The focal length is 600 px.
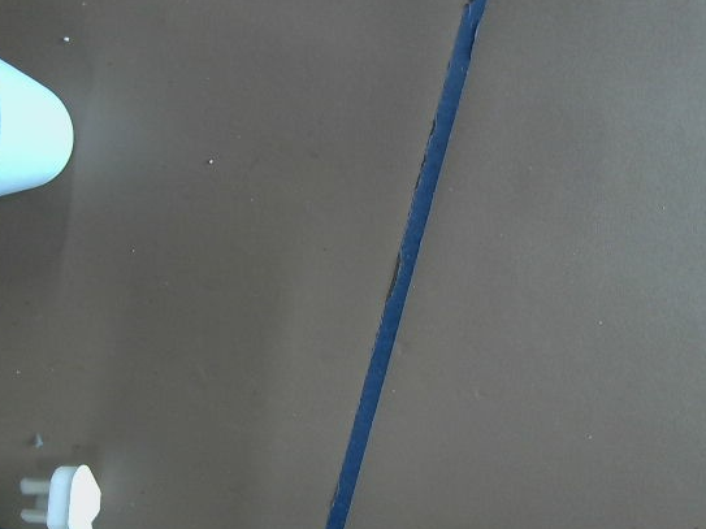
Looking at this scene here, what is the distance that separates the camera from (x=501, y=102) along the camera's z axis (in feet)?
1.028

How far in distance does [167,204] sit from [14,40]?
0.119 meters

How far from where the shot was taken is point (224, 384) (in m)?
0.335

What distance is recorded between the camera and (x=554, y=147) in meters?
0.316

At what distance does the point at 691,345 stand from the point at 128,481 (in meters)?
0.320

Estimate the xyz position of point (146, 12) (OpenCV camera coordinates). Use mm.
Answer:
(-109, -133, 311)

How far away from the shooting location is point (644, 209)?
31.9cm

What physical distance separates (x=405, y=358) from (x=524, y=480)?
96 millimetres

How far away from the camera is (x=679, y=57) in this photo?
12.16 inches

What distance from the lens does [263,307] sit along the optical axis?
329 mm

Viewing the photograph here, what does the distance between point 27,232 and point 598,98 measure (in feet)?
1.029

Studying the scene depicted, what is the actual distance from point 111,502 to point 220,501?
2.50 inches

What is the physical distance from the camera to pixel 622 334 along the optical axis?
0.327 meters

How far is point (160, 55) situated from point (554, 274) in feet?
0.786

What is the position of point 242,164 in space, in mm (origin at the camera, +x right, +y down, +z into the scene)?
(-59, -54, 320)

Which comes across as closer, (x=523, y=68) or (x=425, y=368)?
(x=523, y=68)

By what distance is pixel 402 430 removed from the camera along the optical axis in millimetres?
336

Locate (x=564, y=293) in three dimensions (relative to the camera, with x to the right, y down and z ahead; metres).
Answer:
(0.113, 0.015, 0.325)

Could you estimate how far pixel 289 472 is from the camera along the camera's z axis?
0.341 meters
